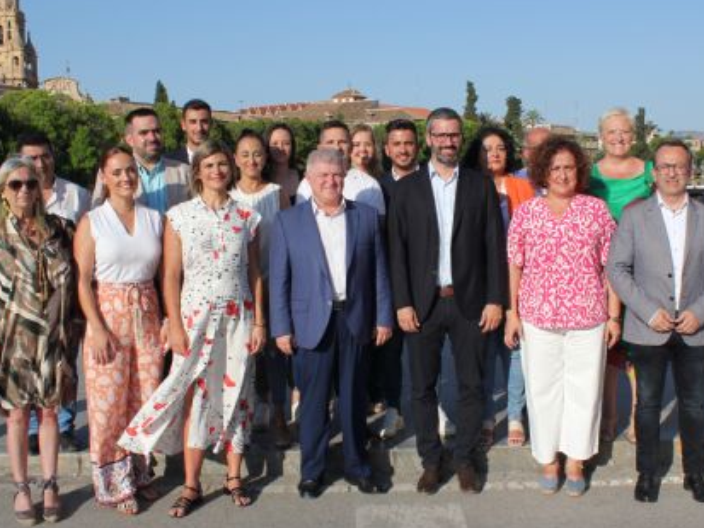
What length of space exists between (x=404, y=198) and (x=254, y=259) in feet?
2.91

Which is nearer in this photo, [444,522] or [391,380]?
[444,522]

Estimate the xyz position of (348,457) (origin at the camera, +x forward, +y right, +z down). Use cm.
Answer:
(455, -2, 108)

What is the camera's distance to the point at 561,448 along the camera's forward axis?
174 inches

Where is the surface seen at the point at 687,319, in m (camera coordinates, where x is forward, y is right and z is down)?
(4.17, 1.74, 0.29)

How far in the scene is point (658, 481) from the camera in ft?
15.1

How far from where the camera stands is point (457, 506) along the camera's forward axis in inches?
171

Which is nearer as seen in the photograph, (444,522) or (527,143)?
(444,522)

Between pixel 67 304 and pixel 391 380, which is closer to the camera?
pixel 67 304

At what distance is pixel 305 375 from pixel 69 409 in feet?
5.62

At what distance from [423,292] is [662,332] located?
1.26 metres

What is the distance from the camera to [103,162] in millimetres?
4351

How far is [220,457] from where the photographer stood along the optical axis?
4.97m

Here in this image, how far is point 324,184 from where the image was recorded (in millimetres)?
4239

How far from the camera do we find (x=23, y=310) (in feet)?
13.7

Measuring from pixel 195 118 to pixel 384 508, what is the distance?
2.71 meters

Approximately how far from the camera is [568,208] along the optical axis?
4.26 meters

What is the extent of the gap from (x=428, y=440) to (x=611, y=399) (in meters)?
1.27

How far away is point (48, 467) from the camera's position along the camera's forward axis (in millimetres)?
4271

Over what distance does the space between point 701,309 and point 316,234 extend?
2043 millimetres

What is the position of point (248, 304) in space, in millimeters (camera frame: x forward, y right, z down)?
(4353, -553, 213)
